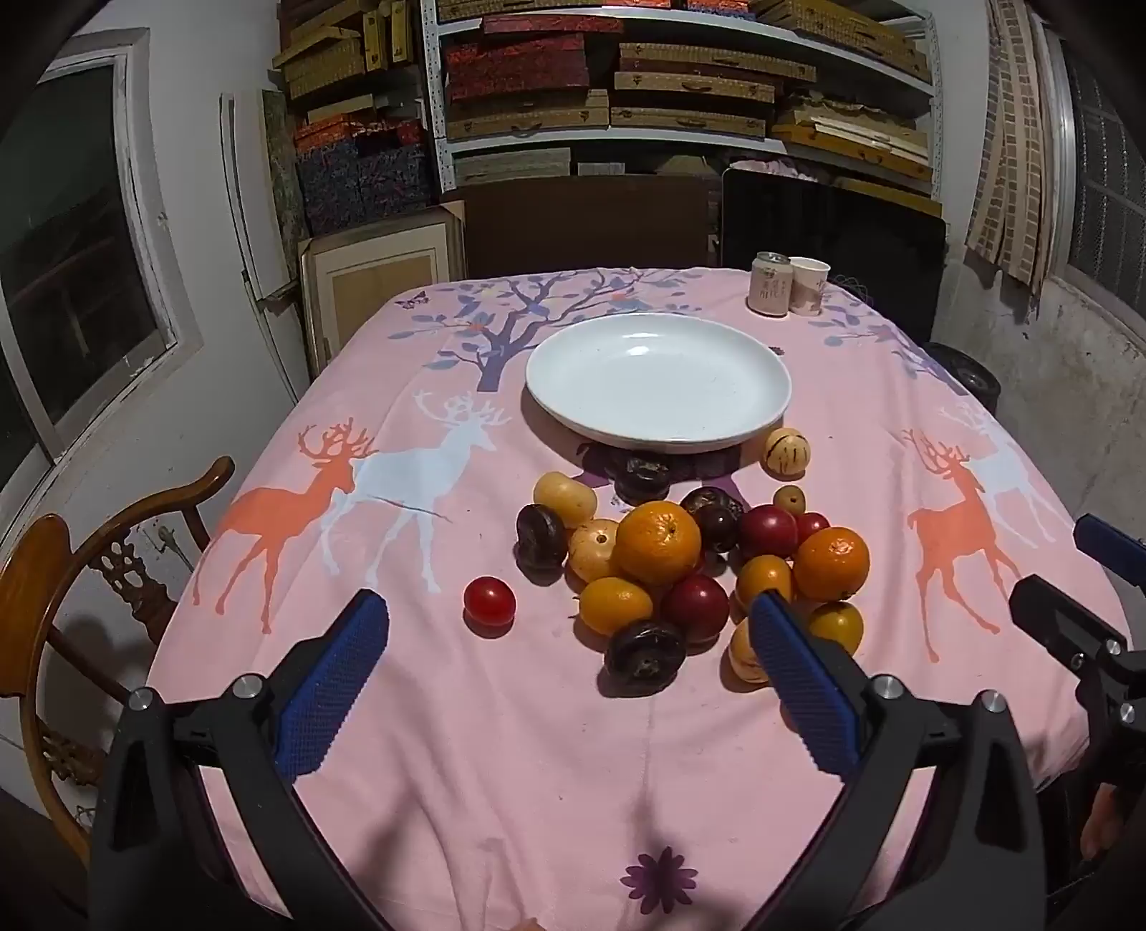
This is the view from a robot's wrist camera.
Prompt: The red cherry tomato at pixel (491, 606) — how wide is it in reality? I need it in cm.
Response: Around 3.0 cm across.

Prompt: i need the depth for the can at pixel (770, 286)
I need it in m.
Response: About 0.557 m.

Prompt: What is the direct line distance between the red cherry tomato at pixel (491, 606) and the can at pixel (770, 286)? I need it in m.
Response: I'd say 0.582 m.

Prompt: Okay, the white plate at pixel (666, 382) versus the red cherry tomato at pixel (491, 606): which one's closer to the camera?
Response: The red cherry tomato, I think.

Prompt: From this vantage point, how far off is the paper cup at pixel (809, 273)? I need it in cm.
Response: About 54.3 cm from the camera.

